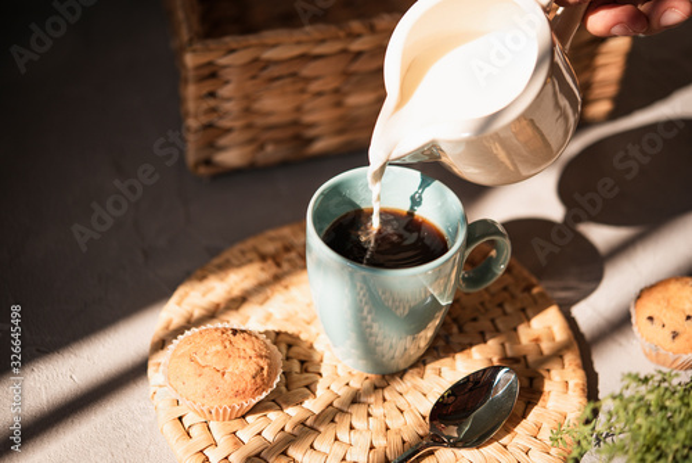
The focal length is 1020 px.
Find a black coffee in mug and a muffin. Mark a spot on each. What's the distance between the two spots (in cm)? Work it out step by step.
Black coffee in mug: pixel (386, 240), depth ≈ 59.0 cm
Muffin: pixel (222, 370), depth ≈ 56.5 cm
Gap across the image ≈ 11.7 cm
Depth gap = 59.0 - 56.5 = 2.5 cm
Straight-line distance = √(gap across the image² + depth gap²) = √(11.7² + 2.5²) = 12.0 cm
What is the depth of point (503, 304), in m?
0.648
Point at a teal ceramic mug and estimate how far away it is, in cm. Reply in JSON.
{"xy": [403, 294], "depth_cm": 54.6}
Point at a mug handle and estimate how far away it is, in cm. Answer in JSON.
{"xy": [492, 261], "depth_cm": 61.0}
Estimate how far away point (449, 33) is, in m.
0.564
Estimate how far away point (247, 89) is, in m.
0.722
